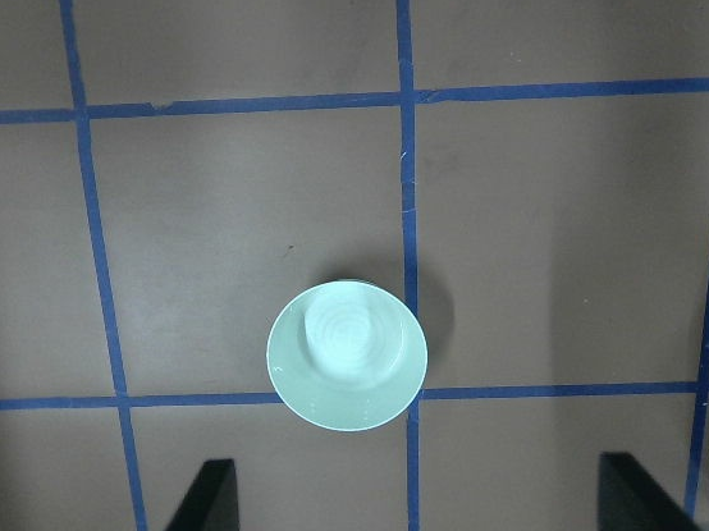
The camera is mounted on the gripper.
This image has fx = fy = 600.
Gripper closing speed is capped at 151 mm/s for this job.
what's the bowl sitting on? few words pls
a grey surface with blue tape lines
depth check: the mint green bowl near (346, 356) beyond the spot at (609, 58)?
Yep.
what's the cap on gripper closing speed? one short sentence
The gripper closing speed is capped at 151 mm/s.
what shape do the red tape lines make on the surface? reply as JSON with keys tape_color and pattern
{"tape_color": "blue, not red", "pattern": "grid"}
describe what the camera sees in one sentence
A pale mint green bowl sits on a grey surface marked with a grid of blue tape, with two dark gripper fingers at the bottom edge of the view.
